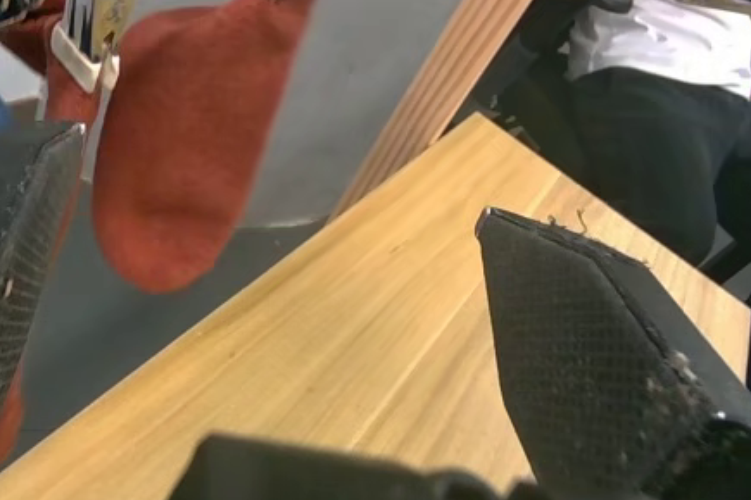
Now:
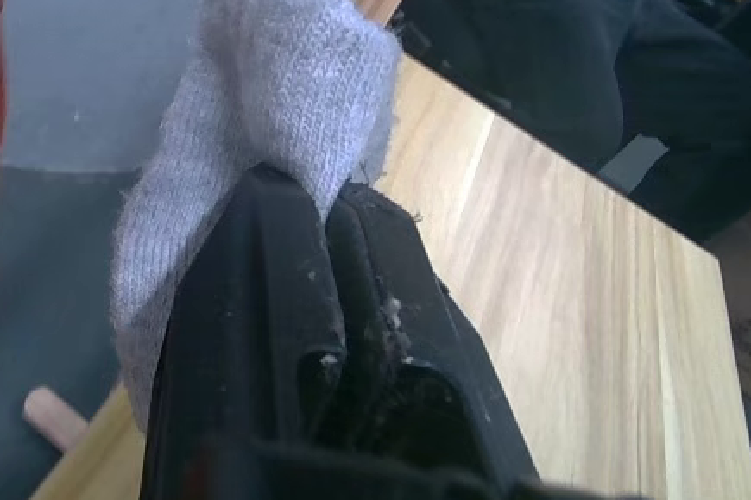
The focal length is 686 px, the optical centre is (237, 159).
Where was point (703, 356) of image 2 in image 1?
hidden
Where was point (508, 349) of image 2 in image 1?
hidden
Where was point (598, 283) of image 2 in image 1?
hidden
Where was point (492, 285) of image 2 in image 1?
hidden
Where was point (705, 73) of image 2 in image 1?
out of view
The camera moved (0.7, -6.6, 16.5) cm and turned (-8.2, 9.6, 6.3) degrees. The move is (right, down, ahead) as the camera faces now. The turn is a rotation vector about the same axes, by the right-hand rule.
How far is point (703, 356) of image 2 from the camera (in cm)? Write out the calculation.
Same point in image 1: hidden, so can't triangulate
Estimated depth ≈ 34.6 cm
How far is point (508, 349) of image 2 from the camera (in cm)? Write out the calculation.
Same point in image 1: hidden, so can't triangulate
Estimated depth ≈ 32.6 cm
